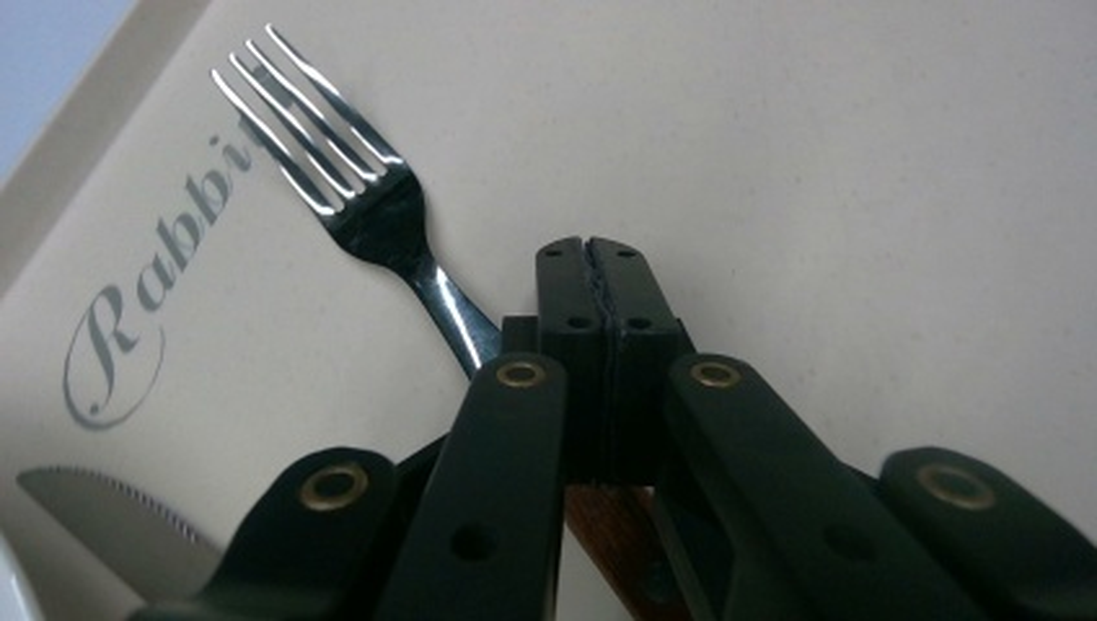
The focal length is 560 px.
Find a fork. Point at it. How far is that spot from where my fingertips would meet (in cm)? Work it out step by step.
Where the fingertips would meet: at (599, 342), depth ≈ 11.2 cm
Fork: at (376, 213), depth ≈ 12.8 cm
Forward = object depth − fingertip depth = 12.8 − 11.2 = 1.6 cm
Right of the fingertips ≈ -4.9 cm
Down from the fingertips ≈ -2.9 cm
Straight-line distance = √(forward² + right² + down²) = √(1.6² + (-4.9)² + (-2.9)²) = 5.9 cm
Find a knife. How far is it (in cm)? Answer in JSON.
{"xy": [138, 536], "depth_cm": 11.4}
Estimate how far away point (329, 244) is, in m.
0.129
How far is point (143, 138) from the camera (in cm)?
15.3
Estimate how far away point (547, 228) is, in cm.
11.8
